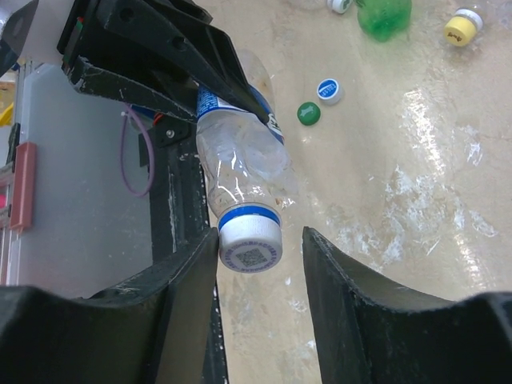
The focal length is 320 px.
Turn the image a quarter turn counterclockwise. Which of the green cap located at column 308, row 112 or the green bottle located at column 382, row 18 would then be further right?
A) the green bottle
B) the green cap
B
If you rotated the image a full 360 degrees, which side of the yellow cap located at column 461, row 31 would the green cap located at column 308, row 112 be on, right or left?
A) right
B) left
B
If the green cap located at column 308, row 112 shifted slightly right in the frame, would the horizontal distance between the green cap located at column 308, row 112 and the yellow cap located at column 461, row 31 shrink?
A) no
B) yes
B
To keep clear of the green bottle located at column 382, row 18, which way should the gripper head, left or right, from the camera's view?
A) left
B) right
A
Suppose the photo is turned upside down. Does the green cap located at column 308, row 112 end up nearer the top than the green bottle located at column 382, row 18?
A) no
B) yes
B
